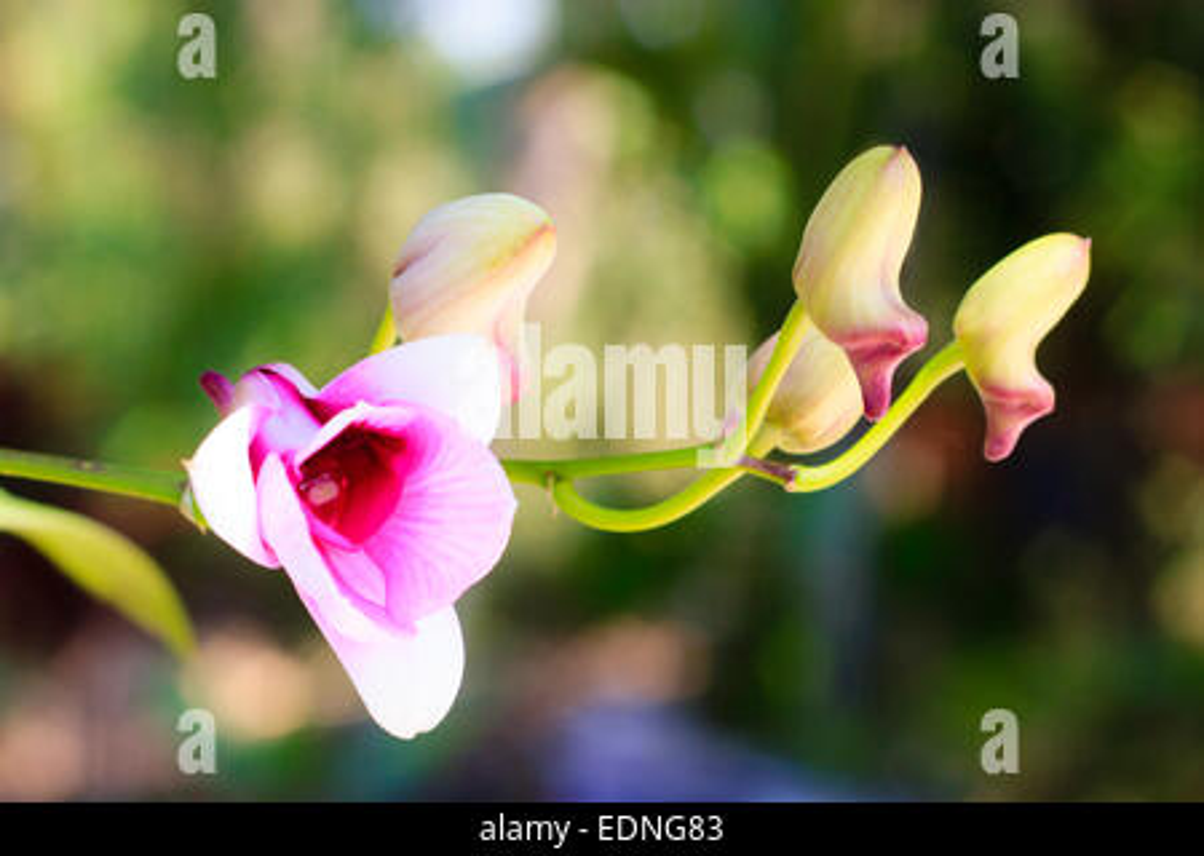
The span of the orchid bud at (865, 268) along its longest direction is 3.3 centimetres.
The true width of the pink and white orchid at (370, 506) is 4.3 centimetres.
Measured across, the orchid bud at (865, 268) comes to 1.3 centimetres.
